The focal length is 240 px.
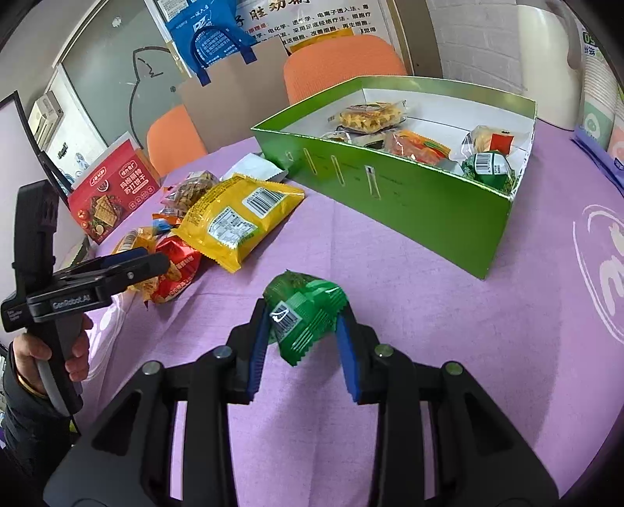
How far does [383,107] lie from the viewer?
0.266 meters

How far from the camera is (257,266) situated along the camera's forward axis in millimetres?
200

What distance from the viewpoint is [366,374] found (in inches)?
2.65

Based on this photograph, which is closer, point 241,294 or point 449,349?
point 449,349

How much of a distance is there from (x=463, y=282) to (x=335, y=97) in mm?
305

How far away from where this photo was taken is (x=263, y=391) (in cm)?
12.8

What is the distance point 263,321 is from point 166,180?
0.537 meters

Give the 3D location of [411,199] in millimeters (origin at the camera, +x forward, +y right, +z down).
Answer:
(135, 68, -28)

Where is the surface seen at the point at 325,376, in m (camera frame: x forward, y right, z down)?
(0.123, 0.014, 0.076)

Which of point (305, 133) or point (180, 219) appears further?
point (305, 133)

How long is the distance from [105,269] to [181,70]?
1.121m

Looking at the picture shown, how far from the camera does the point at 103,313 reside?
9.66 inches

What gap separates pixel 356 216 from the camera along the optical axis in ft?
0.651

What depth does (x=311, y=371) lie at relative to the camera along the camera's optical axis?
12.7cm

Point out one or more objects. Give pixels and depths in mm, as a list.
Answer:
- green box (390, 195): 150 mm
- purple tabletop (468, 351): 99 mm
- small green packet (302, 311): 99 mm

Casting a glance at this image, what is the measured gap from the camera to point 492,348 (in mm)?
93

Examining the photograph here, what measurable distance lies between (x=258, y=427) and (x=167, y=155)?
1065mm

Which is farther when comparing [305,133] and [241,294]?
[305,133]
